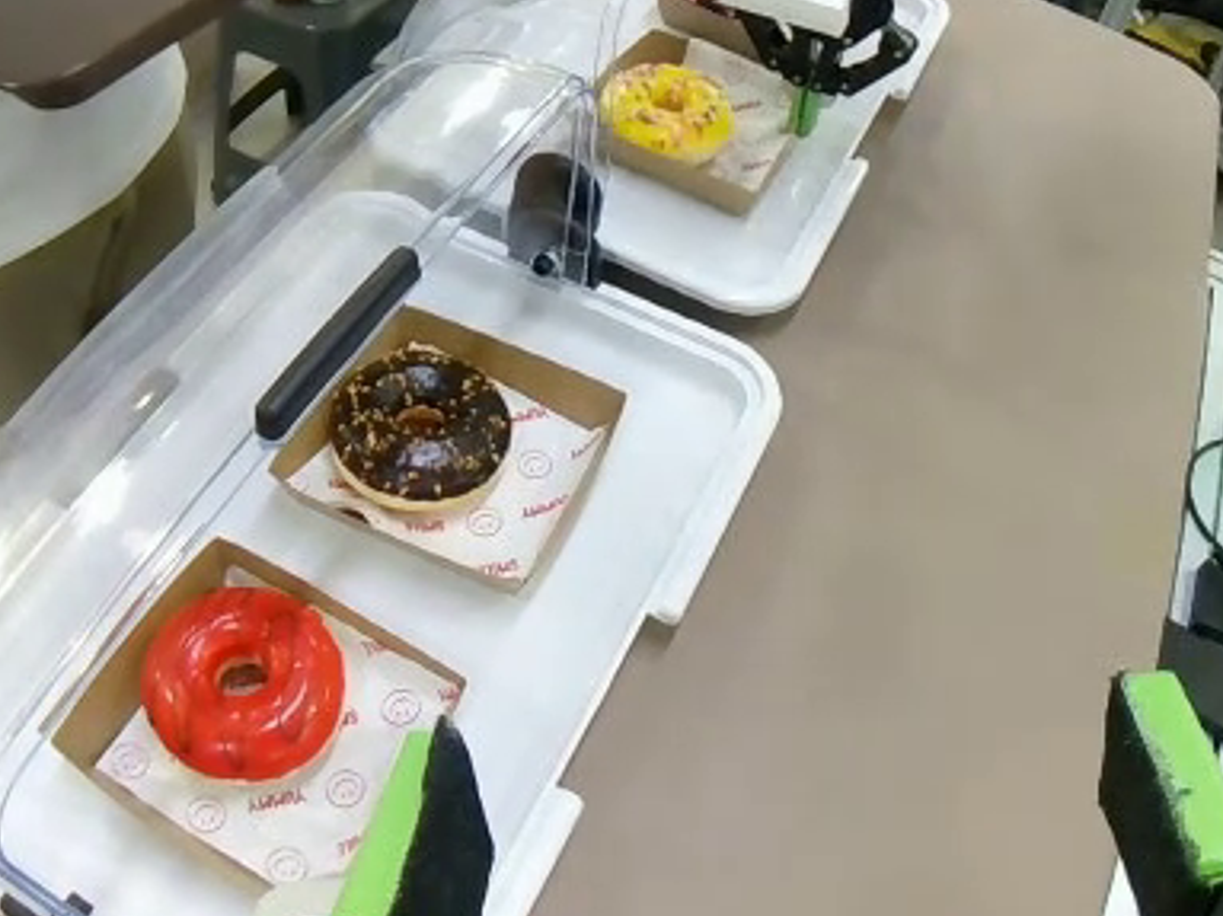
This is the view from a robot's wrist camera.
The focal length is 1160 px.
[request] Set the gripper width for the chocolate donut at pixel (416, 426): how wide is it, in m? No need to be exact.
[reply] Best guess: 0.09 m.
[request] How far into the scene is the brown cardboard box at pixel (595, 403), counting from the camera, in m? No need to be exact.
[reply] I'd say 0.62 m.
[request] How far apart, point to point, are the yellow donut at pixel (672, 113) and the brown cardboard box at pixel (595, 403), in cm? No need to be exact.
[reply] That's roughly 25 cm.
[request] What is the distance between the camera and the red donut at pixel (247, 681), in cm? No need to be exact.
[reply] Roughly 49 cm from the viewpoint.
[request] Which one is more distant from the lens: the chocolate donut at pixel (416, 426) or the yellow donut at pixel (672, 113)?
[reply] My answer is the yellow donut.
